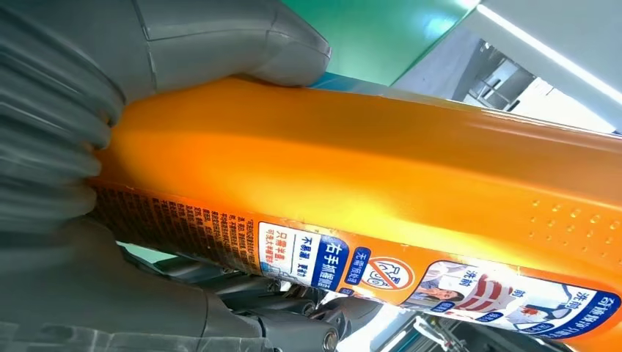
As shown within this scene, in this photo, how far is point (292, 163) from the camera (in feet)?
0.29

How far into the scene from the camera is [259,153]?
88 mm

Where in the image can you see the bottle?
(381,183)
